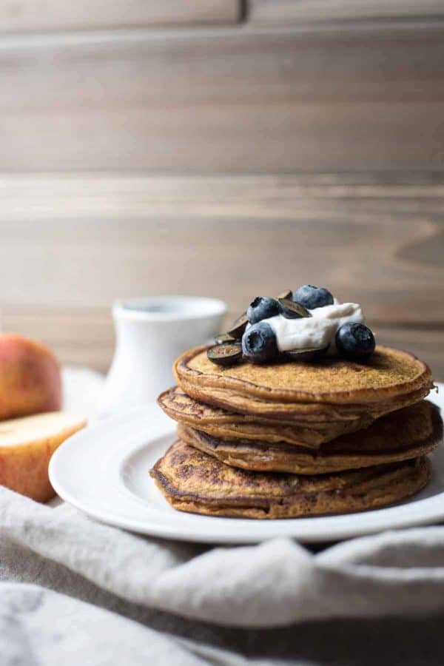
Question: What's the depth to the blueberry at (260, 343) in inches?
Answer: Around 18.2 inches.

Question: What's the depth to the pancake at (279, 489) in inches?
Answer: Around 17.3 inches.

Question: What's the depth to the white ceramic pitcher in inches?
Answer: Around 24.1 inches.

